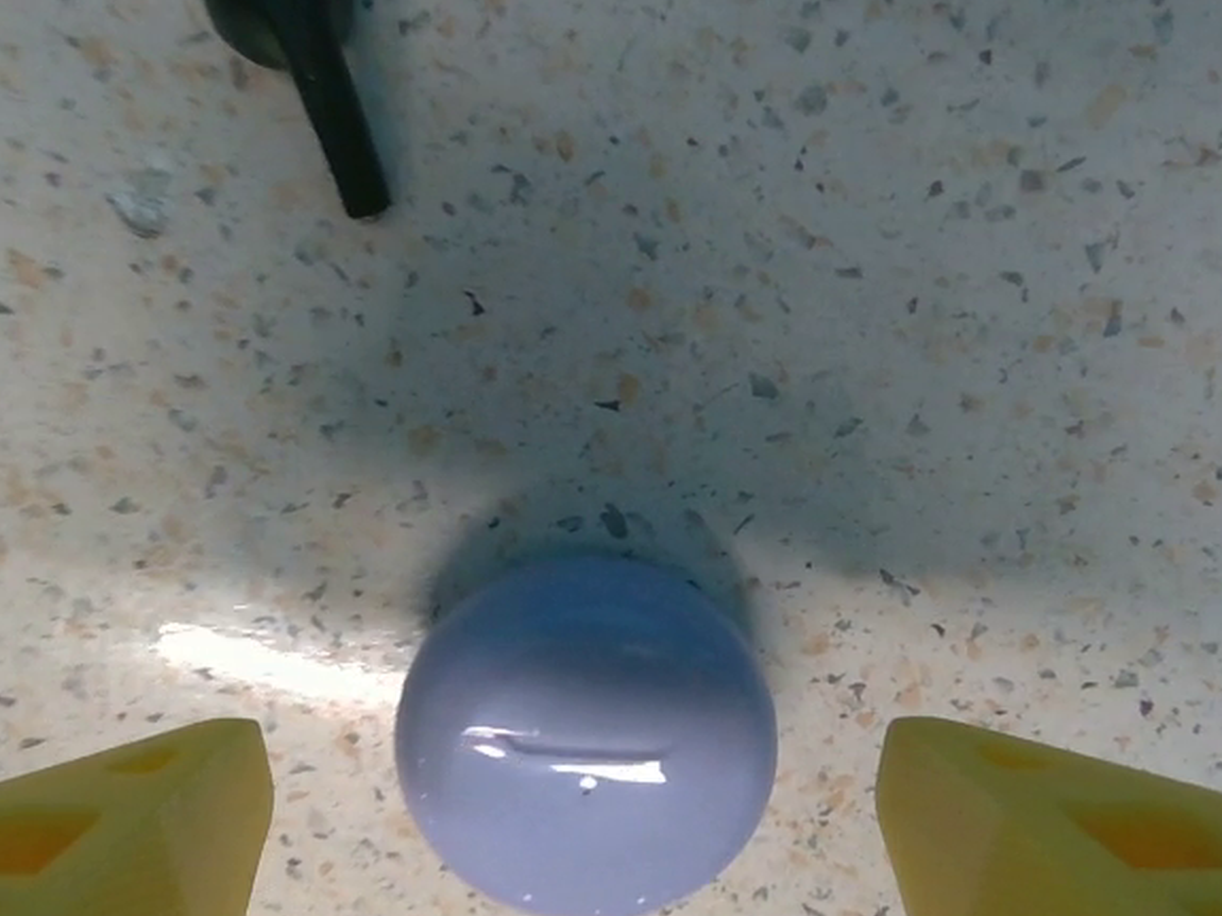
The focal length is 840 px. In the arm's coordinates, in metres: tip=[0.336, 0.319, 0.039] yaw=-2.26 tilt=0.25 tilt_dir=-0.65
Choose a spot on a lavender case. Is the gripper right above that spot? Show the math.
Lavender case: pixel (585, 730)
Spot straight below the gripper: (572, 731)
Gap right in the image ≈ 0.001 m
Gap up in the image ≈ 0.000 m
Image right, in the arm's axes = (cos(yaw), sin(yaw)) = (cos(-2.26), sin(-2.26)) = (-0.636, -0.772)
Image up, in the arm's axes = (-sin(yaw), cos(yaw)) = (0.772, -0.636)
Move = gap right × image right + gap up × image up = 0.001 × (-0.636, -0.772) + 0.000 × (0.772, -0.636) = (-0.001, -0.001) m
New position = tip + move = (0.336, 0.319) + (-0.001, -0.001) = (0.335, 0.318) m
Distance to move = √((-0.001)² + (-0.001)²) = 0.001 m
Lined up (within 0.02 m)? 0.001 < 0.02, so yes
